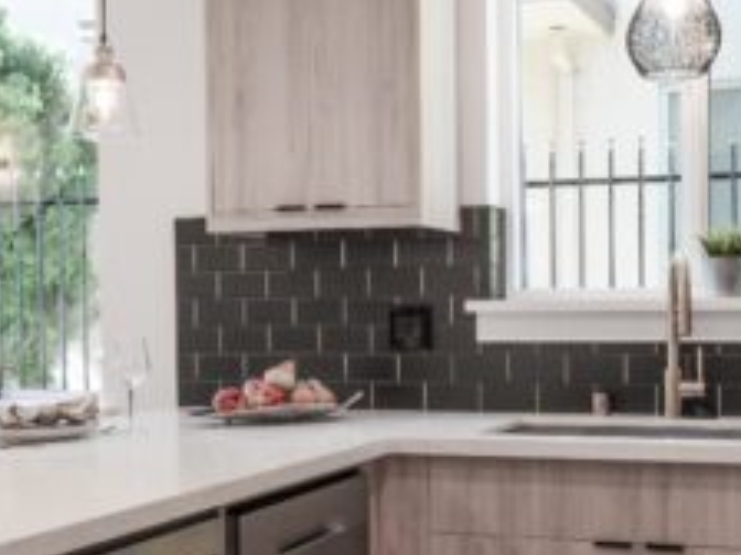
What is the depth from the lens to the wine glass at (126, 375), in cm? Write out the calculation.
Opposite edges: (129, 338), (129, 428)
Physical size across the view ≈ 20.7 cm
Size in the image = 428 - 338 = 90 px
Focal length ≈ 1310 px
Distance from the camera = focal length × physical size / size in the image = 1310 × 20.7 / 90 = 301.3 cm
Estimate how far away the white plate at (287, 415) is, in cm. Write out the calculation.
Opposite edges: (217, 419), (345, 411)
Physical size across the view ≈ 30.6 cm
Size in the image = √((345 - 217)² + (419 - 411)²) = 128 px
Distance from the camera = focal length × physical size / size in the image = 1310 × 30.6 / 128 = 313.2 cm
